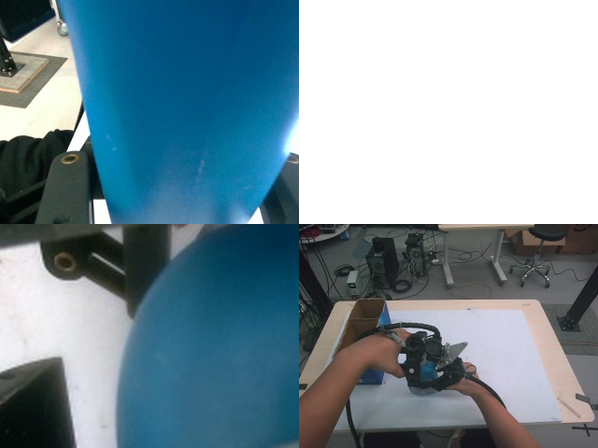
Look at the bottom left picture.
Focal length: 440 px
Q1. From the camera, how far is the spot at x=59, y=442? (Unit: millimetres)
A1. The camera is 96 millimetres from the spot at x=59, y=442.

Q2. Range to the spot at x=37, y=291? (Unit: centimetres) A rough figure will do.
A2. 29 centimetres, roughly.

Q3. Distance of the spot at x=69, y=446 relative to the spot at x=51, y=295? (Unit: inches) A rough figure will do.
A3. About 8 inches.

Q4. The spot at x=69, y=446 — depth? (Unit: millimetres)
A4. I'd say 100 millimetres.

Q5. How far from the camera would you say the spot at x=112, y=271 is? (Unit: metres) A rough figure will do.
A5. It's about 0.11 metres away.

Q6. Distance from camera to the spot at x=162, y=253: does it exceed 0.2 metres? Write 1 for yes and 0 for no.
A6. 0

